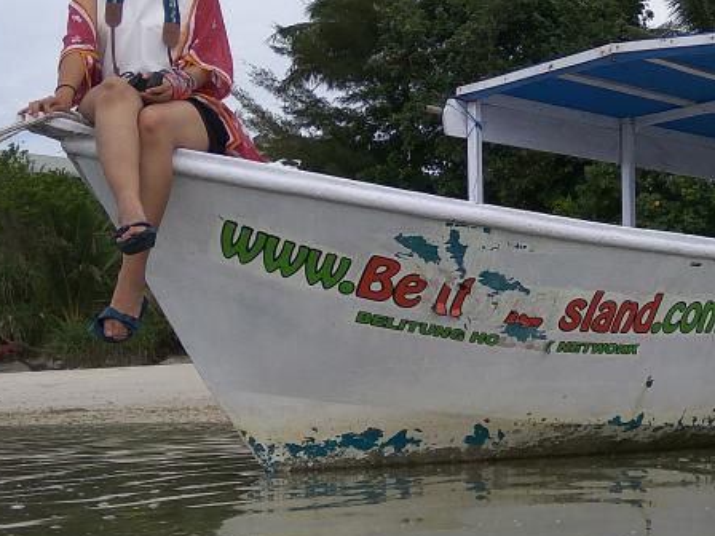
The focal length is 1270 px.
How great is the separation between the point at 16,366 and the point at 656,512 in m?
21.5

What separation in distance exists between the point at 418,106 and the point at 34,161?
1126 inches

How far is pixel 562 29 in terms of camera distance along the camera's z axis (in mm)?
19056

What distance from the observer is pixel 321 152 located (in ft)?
76.4

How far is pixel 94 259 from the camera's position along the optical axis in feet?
85.1

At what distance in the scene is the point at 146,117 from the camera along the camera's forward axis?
4.68 m

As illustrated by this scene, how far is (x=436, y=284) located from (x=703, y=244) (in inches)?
49.1

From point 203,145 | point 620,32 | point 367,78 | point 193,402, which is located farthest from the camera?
point 367,78

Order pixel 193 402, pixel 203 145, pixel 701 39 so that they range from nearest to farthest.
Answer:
pixel 203 145 < pixel 701 39 < pixel 193 402

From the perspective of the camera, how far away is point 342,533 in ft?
11.3

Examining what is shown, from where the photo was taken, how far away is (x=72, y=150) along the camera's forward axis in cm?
491

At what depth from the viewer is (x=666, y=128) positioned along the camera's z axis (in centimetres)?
777

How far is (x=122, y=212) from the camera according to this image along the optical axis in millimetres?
4572

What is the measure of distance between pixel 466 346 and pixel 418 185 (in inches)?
641

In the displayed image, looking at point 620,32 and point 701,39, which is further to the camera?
point 620,32

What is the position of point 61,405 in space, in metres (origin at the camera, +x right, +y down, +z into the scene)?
(-2.77, 1.33, 12.73)

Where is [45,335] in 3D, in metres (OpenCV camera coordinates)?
(-5.52, 1.25, 24.22)

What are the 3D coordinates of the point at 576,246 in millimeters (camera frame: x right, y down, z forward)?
(891, -90, 5120)

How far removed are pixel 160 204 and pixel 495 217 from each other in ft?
4.11

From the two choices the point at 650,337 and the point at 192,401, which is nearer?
the point at 650,337

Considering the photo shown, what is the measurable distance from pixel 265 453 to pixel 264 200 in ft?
3.62

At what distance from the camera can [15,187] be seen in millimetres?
26396
